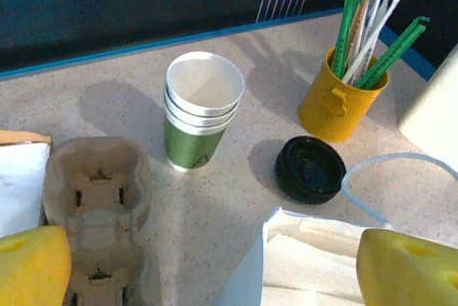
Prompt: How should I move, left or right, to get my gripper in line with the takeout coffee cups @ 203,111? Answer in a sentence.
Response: To reach the takeout coffee cups @ 203,111, the hand has to go left.

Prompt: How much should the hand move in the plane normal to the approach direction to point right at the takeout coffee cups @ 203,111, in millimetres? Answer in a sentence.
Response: To line the gripper up with the takeout coffee cups @ 203,111 in its own frame, it should move 10 mm left and 119 mm down.

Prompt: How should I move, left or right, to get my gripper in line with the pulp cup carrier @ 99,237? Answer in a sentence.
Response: To reach the pulp cup carrier @ 99,237, the hand has to go left.

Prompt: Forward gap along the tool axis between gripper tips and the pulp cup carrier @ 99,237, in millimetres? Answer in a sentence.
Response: Projected onto the approach axis, the distance from the fingertips to the pulp cup carrier @ 99,237 comes to 197 mm.

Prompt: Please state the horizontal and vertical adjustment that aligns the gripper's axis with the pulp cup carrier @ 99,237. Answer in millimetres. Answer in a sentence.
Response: Aligning the claw with the pulp cup carrier @ 99,237 in the tool frame takes 104 mm left and 200 mm down.

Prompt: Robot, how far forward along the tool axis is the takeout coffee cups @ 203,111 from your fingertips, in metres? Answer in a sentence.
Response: The axial distance from the jaws to the takeout coffee cups @ 203,111 is 0.295 m.

